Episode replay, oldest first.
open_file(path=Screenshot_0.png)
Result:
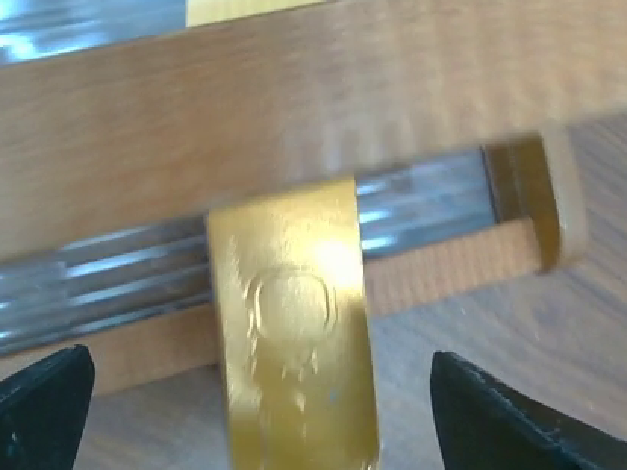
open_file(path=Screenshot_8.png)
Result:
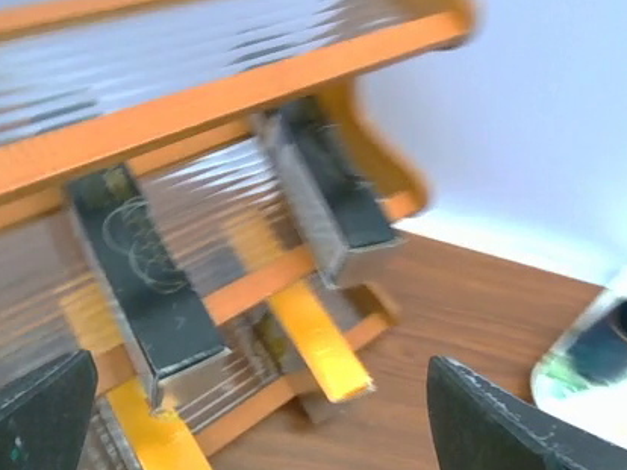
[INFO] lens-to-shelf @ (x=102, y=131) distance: 24.9 cm.
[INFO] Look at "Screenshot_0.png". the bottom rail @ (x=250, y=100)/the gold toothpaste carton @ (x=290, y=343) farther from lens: The gold toothpaste carton.
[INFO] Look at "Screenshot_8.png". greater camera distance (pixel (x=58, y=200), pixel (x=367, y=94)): Pixel (x=367, y=94).
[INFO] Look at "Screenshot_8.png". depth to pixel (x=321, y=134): 42.1 cm.
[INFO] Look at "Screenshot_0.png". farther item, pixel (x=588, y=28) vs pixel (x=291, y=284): Pixel (x=291, y=284).
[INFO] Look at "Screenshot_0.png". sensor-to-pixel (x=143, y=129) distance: 6.3 cm.
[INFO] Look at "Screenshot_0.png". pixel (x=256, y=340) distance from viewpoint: 15.0 cm.
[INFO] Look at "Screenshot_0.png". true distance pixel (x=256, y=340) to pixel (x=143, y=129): 9.5 cm.
